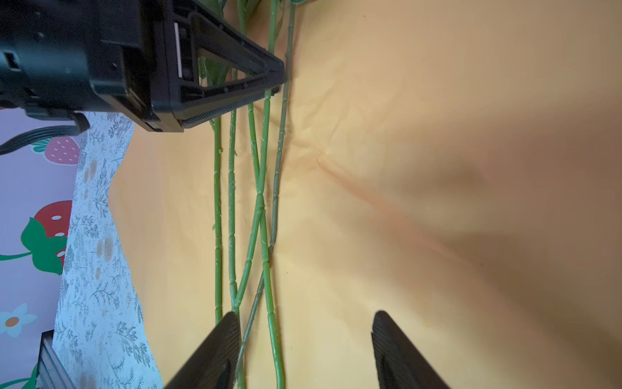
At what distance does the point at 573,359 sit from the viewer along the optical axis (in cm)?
9.8

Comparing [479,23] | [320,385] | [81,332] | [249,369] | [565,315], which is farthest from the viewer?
[81,332]

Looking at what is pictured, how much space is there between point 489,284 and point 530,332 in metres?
0.022

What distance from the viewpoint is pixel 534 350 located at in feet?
0.342

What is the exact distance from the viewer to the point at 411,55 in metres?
0.142

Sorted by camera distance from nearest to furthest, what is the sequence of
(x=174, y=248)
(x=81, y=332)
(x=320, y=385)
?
(x=320, y=385) → (x=174, y=248) → (x=81, y=332)

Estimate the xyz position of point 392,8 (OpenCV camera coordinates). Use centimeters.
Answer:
(5.2, -11.2, 15.1)

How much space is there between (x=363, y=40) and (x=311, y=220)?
122 millimetres

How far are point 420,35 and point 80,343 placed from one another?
63.8 cm

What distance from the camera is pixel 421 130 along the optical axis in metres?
0.136

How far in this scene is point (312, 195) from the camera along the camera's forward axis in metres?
0.171

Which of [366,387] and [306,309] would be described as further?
[306,309]

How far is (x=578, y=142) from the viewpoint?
10.3 cm

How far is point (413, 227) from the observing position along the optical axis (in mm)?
134

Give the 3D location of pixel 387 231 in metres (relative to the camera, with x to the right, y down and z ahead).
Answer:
(0.046, 0.021, 0.141)

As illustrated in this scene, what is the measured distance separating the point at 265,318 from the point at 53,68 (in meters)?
0.186

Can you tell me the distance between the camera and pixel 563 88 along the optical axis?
0.349 feet

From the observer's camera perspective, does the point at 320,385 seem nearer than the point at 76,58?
No

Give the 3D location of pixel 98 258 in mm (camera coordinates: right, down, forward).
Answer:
(-365, 103, 394)

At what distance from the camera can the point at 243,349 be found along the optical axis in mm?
192

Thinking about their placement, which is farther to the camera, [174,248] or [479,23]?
[174,248]

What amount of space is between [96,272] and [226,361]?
47.1 centimetres

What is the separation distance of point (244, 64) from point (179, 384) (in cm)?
15.7
